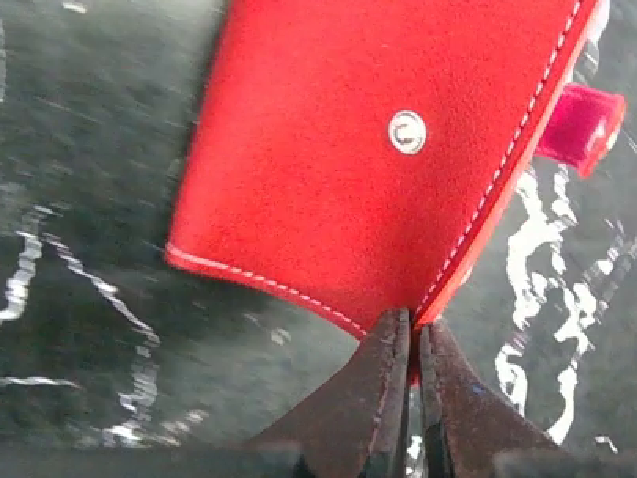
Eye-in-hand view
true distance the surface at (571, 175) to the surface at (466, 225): 3.1 in
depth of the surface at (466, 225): 5.3 in
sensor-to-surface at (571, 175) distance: 7.7 in
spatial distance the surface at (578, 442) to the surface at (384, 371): 6.2 in
